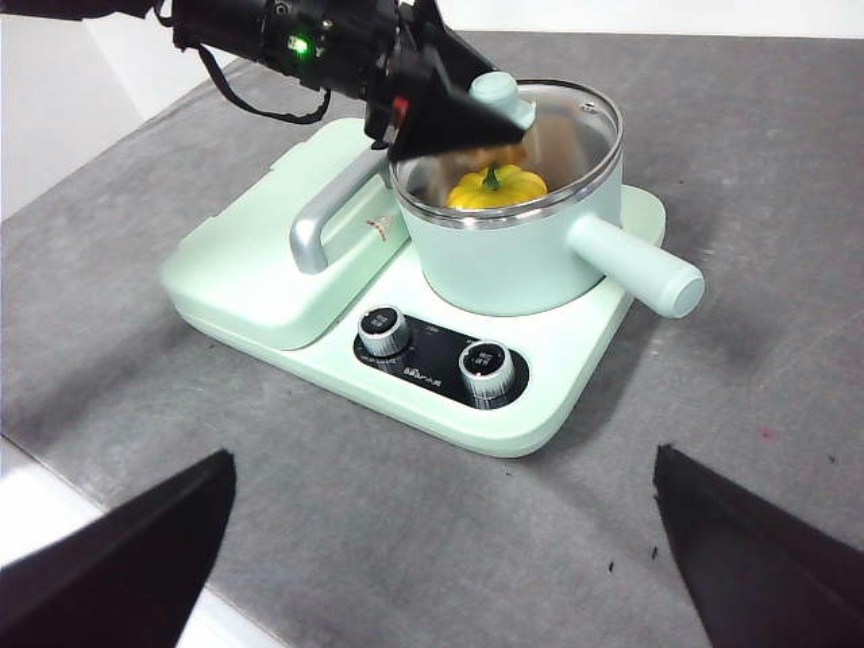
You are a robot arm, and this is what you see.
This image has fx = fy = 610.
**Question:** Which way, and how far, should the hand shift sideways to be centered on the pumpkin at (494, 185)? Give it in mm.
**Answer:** 37 millimetres to the right

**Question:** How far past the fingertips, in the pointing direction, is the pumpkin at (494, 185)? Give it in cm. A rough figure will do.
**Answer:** Approx. 34 centimetres

